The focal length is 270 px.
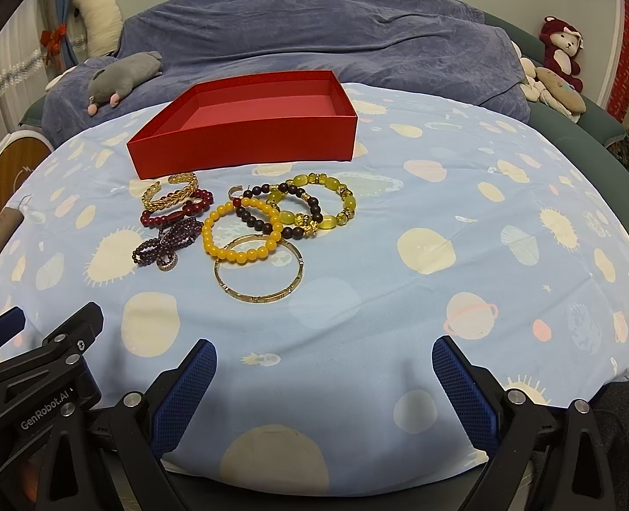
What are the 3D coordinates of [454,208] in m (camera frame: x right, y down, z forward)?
(0.126, -0.044, 0.219)

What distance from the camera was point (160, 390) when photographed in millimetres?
71

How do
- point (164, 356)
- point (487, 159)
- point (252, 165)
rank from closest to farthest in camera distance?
point (164, 356) < point (252, 165) < point (487, 159)

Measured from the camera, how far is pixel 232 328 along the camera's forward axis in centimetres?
14.9

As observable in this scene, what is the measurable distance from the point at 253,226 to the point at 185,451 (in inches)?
6.35

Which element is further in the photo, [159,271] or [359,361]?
[159,271]

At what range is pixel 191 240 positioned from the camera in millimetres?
193

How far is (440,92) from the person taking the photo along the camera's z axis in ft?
2.64

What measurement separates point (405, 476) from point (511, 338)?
0.11 metres

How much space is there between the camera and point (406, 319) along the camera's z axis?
0.497 feet

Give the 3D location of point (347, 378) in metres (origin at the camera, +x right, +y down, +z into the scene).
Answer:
(0.017, 0.064, 0.130)

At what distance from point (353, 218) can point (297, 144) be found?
98mm

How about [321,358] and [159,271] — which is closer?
[321,358]

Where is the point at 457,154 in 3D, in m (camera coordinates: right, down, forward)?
(0.177, -0.129, 0.289)

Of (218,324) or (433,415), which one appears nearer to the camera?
(433,415)

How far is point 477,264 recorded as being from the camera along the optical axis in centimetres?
17.7

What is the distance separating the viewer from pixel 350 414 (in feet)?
0.39

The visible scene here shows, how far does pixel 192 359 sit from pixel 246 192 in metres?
0.16

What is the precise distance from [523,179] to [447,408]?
0.31 m

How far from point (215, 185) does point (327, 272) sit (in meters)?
0.14

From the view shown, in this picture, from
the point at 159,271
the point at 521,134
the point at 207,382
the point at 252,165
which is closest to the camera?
the point at 207,382

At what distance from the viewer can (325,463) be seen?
10.1cm

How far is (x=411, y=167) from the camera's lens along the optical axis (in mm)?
260
